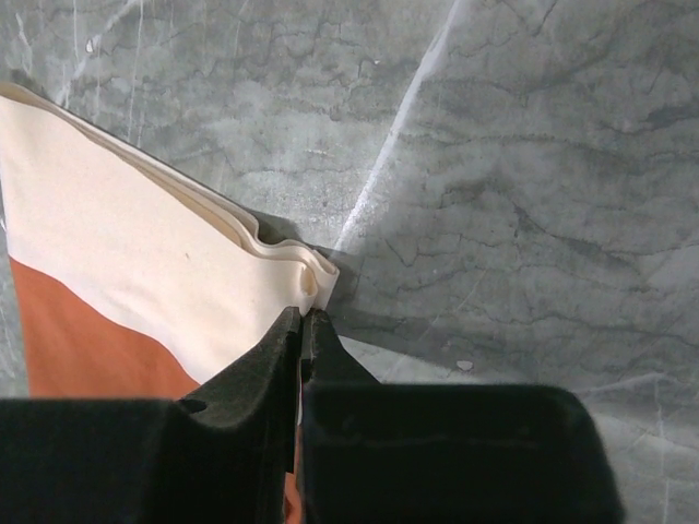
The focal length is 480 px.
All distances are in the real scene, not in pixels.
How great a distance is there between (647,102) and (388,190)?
0.06 m

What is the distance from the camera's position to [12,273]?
0.21m

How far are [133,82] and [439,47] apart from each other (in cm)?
9.4

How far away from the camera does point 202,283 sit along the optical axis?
0.16 meters

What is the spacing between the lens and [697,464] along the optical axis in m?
0.12

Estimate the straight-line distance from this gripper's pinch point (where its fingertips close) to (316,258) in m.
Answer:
0.02

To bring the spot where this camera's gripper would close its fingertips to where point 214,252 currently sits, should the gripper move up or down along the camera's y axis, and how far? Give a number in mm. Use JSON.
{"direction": "up", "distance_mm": 21}

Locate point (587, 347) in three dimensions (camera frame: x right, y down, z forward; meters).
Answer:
(0.059, 0.021, 0.120)

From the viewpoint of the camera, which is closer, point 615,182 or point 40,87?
point 615,182

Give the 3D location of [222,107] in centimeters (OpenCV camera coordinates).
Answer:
(-3.6, -4.4, 13.2)

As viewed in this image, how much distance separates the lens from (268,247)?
14.5 centimetres

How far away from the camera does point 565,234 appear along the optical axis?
0.11 m

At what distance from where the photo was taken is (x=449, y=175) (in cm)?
11.5

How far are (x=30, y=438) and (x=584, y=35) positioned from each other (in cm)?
10.5

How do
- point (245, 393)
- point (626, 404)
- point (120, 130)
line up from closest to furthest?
point (245, 393) < point (626, 404) < point (120, 130)

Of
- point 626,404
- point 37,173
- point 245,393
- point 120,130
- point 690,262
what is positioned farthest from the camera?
point 37,173

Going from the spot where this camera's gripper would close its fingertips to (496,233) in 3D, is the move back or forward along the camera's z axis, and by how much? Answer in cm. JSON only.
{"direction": "back", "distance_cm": 3.2}

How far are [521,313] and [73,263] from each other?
0.562 ft

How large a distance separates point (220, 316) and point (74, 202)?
0.236ft

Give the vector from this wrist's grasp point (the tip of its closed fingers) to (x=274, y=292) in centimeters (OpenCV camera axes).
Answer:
(-1.1, -0.8, 0.3)

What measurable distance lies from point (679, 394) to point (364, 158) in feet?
0.31

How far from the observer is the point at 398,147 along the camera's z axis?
117 mm

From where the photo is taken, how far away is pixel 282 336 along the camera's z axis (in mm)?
116

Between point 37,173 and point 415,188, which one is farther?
point 37,173

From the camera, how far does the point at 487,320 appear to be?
0.421ft

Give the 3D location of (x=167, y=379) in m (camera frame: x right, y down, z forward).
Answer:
(-0.077, 0.050, 0.196)

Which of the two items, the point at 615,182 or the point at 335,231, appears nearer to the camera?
the point at 615,182
